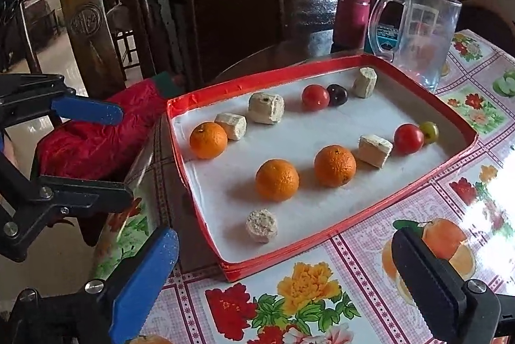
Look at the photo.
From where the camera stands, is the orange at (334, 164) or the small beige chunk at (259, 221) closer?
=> the small beige chunk
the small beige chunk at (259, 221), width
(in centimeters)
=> roughly 2.2 centimeters
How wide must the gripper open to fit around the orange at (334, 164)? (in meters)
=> roughly 0.036 meters
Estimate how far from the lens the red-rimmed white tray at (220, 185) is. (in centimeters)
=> roughly 23.6 centimeters
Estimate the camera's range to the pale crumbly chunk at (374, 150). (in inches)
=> roughly 9.5 inches
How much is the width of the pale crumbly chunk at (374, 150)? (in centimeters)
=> roughly 3.0 centimeters
